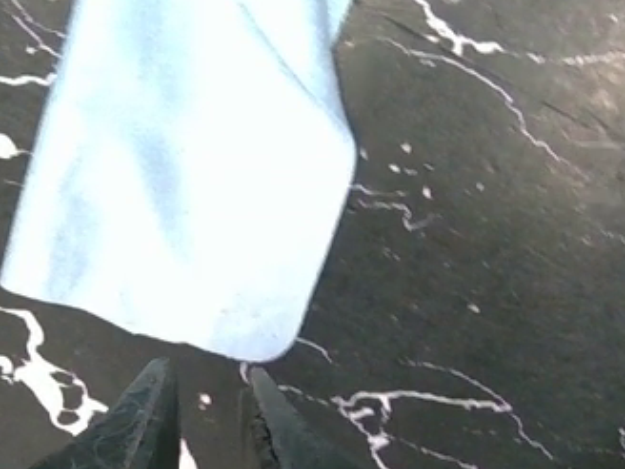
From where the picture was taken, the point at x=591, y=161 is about 17.2 centimetres away.
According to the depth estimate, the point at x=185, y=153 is 17.7 centimetres from the camera.
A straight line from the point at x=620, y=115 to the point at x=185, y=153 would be 9.5 centimetres long.
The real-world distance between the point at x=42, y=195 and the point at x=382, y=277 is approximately 8.6 centimetres.
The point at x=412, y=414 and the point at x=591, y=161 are 7.2 centimetres apart.
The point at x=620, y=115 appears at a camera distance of 17.0 centimetres.
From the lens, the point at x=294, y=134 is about 17.5 centimetres away.
